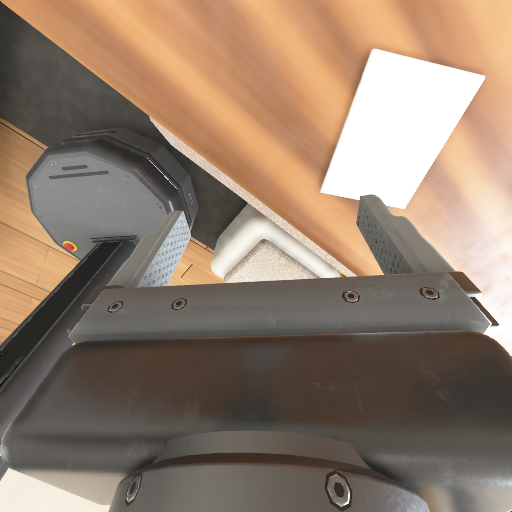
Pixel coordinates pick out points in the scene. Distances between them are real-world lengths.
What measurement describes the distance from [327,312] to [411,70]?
18.9cm

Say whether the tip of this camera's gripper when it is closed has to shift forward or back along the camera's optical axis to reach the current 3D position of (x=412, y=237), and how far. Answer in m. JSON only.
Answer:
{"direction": "back", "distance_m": 0.052}

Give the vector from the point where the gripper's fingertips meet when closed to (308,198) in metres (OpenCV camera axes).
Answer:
(0.039, -0.027, 0.065)

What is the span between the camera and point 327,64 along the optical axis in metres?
0.167

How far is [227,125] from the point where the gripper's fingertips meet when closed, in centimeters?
8.8

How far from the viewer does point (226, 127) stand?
19.4 cm

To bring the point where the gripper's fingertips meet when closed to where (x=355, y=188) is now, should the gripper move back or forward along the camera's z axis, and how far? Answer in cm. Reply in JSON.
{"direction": "forward", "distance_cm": 5.4}

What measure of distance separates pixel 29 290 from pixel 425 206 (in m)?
2.016

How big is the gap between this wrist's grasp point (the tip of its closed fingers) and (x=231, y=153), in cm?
7.9

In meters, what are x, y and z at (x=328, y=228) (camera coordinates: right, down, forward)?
(0.072, -0.027, 0.245)

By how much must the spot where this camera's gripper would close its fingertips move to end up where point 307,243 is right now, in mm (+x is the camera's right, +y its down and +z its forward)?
(131, -8, 512)

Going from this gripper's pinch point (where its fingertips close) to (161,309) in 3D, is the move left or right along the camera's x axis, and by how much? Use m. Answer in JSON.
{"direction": "left", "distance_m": 0.037}

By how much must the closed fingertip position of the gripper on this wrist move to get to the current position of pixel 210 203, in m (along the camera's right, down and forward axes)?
(-0.206, -0.202, 0.912)

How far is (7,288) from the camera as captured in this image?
1.508 m

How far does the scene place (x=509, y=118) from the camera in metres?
0.181

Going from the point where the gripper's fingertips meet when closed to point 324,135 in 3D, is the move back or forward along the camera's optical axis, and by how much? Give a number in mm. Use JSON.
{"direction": "forward", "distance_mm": 32}

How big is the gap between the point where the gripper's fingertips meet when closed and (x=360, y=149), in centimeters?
10.0

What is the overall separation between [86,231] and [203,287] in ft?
3.265

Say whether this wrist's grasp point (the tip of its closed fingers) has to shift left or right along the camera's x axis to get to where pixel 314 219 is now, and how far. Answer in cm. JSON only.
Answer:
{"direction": "right", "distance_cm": 4.8}

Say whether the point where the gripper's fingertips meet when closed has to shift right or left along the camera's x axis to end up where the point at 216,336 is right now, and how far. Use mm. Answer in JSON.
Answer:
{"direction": "left", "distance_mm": 19}
